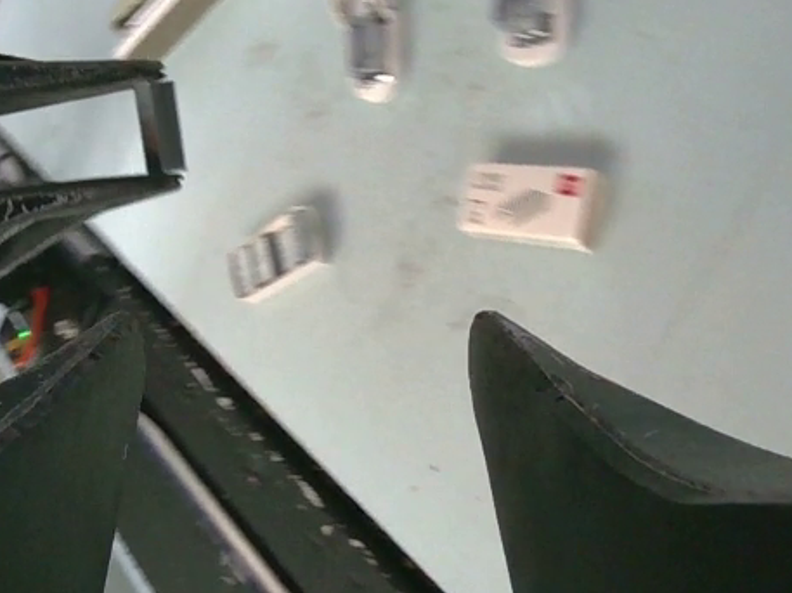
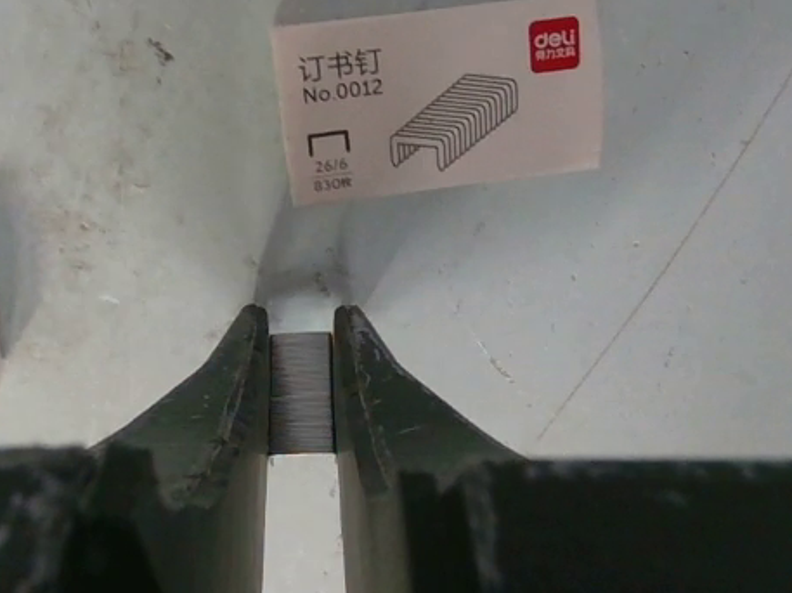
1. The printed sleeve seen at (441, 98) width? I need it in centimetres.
2.9 centimetres.
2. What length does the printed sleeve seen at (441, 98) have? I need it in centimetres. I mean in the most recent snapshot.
5.4 centimetres.
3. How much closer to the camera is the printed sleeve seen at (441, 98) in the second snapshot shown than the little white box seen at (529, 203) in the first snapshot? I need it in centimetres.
18.1 centimetres.
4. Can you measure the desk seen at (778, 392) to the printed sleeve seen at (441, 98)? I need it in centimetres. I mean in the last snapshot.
11.4 centimetres.
